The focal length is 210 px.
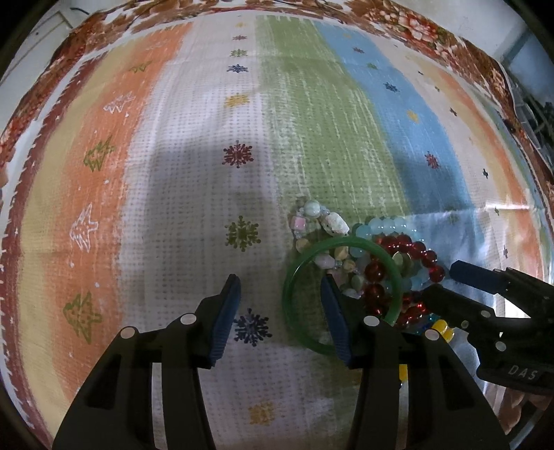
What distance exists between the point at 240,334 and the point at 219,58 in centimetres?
27.5

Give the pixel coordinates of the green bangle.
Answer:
[294,277]

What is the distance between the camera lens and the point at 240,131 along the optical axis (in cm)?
15.1

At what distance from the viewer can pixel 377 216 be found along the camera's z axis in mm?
146

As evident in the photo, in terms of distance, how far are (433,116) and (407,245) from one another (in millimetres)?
211

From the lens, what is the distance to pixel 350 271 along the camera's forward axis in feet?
0.423

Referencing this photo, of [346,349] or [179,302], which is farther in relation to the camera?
[179,302]

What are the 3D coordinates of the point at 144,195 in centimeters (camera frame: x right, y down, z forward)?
(-9.6, -2.3, 12.7)

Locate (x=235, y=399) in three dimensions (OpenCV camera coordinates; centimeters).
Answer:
(-2.7, 10.3, 9.6)

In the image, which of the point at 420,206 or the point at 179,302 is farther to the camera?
the point at 420,206

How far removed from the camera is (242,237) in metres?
0.128

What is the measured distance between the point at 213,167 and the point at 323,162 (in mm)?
80

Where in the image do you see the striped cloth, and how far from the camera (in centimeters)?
[194,193], 13.2 centimeters

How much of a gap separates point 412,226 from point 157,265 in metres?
0.186

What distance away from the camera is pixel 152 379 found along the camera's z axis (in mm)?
91

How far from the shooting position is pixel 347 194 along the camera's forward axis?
14.7 centimetres

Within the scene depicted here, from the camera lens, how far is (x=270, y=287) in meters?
0.122

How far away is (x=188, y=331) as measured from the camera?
66 mm

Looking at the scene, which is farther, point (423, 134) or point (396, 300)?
point (423, 134)
